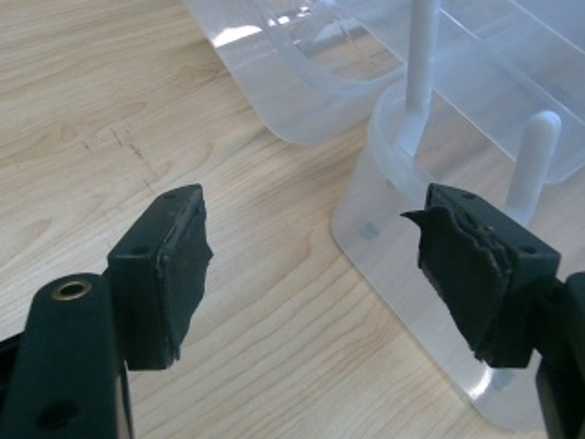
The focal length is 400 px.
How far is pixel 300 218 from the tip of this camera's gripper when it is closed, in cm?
15.9

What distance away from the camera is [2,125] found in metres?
0.265

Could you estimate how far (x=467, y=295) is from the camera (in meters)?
0.088

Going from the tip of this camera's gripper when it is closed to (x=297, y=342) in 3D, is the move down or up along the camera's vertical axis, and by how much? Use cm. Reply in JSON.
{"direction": "down", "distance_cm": 7.0}

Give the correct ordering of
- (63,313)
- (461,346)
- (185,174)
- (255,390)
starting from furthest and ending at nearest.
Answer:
(185,174), (461,346), (255,390), (63,313)

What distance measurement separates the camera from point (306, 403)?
0.215 metres

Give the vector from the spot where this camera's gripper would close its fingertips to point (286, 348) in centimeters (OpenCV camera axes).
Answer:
(-1.2, 7.2, 11.6)

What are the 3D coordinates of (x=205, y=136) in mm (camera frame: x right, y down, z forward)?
(-64, -61, 290)

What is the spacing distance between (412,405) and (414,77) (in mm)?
176

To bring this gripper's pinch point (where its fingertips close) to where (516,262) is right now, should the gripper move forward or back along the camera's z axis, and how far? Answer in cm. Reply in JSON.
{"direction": "back", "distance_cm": 3.6}

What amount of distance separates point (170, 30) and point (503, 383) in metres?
0.363

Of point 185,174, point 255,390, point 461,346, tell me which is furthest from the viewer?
point 185,174

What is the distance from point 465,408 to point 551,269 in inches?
7.50

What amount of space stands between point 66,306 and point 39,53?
0.316m

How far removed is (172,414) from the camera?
7.94 inches

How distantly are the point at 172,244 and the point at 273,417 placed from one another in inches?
6.45

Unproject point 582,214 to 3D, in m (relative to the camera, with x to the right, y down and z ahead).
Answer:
(0.232, -0.004, 0.319)

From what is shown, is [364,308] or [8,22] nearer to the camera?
[364,308]

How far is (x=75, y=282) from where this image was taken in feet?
0.239

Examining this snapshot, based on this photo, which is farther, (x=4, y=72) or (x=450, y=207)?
(x=4, y=72)

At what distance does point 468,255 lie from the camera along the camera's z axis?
3.42 inches

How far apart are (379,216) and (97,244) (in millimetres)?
168

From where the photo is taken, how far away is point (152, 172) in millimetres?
268

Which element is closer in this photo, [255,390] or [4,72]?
[255,390]

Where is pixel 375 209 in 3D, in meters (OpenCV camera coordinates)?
(0.046, -0.006, 0.223)

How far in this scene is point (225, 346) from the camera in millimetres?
222

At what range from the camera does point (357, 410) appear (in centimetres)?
21.8
